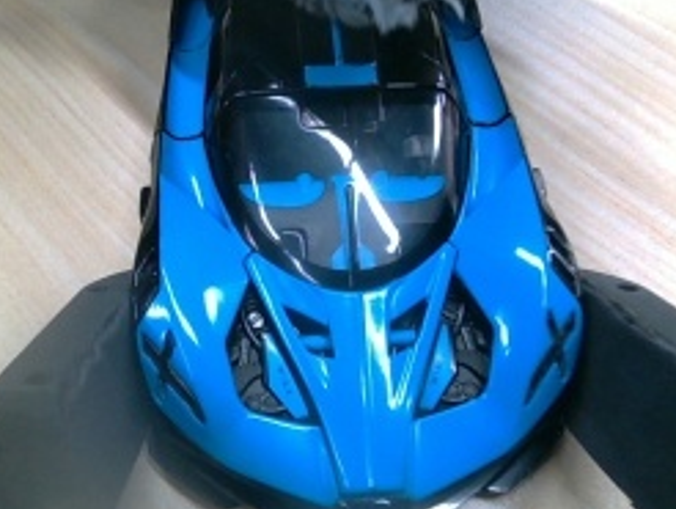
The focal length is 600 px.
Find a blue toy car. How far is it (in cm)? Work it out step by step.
Location: (355, 309)
Opposite edges: (142, 247), (573, 264)
Size in pixels = √((573 - 142)² + (264 - 247)²) = 431 px
Physical size ≈ 5.9 cm
Depth = focal length × physical size / size in pixels = 600 × 5.9 / 431 = 8.2 cm
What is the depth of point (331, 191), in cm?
8.3
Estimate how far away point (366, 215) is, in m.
0.082
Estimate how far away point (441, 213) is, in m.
0.082
